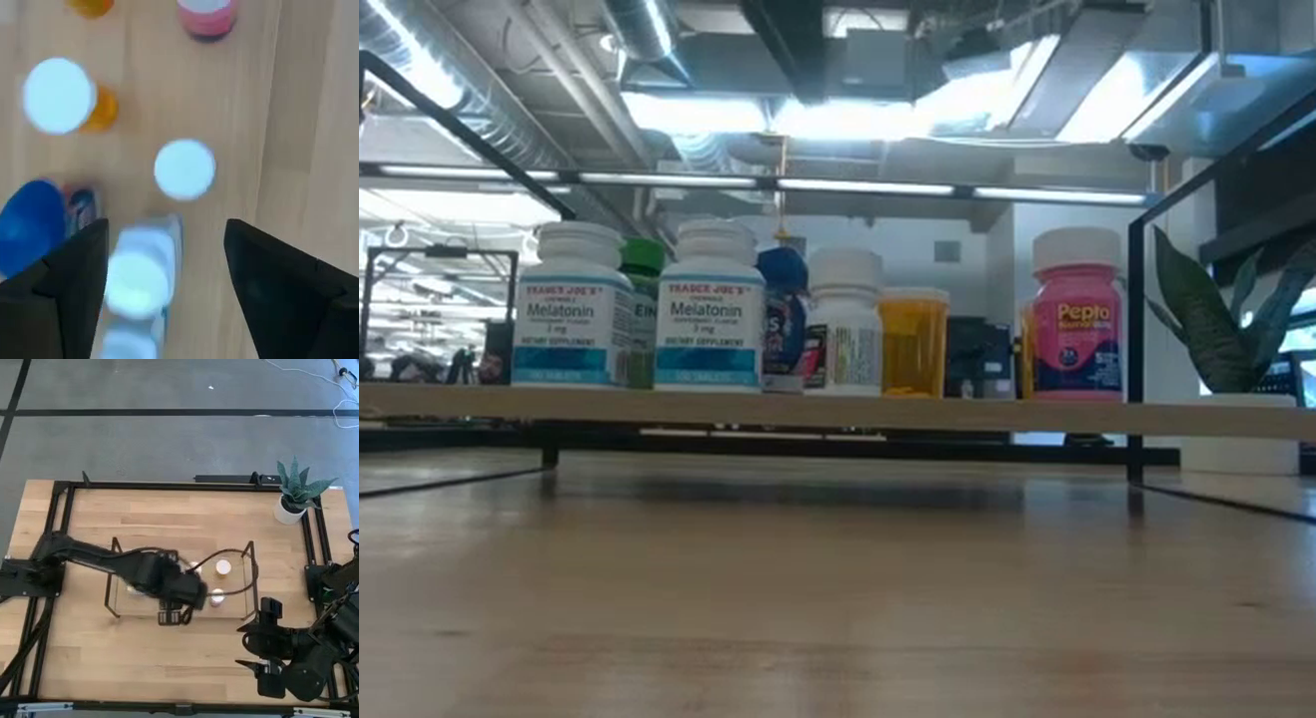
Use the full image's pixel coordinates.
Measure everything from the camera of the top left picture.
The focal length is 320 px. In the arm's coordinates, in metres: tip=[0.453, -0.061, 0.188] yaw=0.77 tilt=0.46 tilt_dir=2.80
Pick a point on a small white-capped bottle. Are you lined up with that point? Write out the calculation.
Small white-capped bottle: pixel (185, 168)
Where the gripper would land: (191, 218)
Offset right in the picture ≈ 0.001 m
Offset up in the picture ≈ 0.031 m
Picture right, in the arm's axes = (cos(yaw), sin(yaw)) = (cos(0.77), sin(0.77)) = (0.718, 0.696)
Picture up, in the arm's axes = (-sin(yaw), cos(yaw)) = (-0.696, 0.718)
Move = offset right × picture right + offset up × picture up = 0.001 × (0.718, 0.696) + 0.031 × (-0.696, 0.718) = (-0.021, 0.023) m
Target = tip + move = (0.453, -0.061) + (-0.021, 0.023) = (0.432, -0.038) m
Length of the move = √((-0.021)² + 0.023²) = 0.031 m
Lined up (within 0.02 m)? 0.031 ≥ 0.02, so no
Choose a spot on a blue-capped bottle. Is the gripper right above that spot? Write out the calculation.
Blue-capped bottle: pixel (27, 234)
Where the gripper would land: (191, 218)
Offset right in the picture ≈ -0.088 m
Offset up in the picture ≈ -0.006 m
Picture right, in the arm's axes = (cos(yaw), sin(yaw)) = (cos(0.77), sin(0.77)) = (0.718, 0.696)
Picture up, in the arm's axes = (-sin(yaw), cos(yaw)) = (-0.696, 0.718)
Move = offset right × picture right + offset up × picture up = -0.088 × (0.718, 0.696) + (-0.006) × (-0.696, 0.718) = (-0.059, -0.066) m
Target = tip + move = (0.453, -0.061) + (-0.059, -0.066) = (0.394, -0.127) m
Length of the move = √((-0.059)² + (-0.066)²) = 0.089 m
Lined up (within 0.02 m)? 0.089 ≥ 0.02, so no
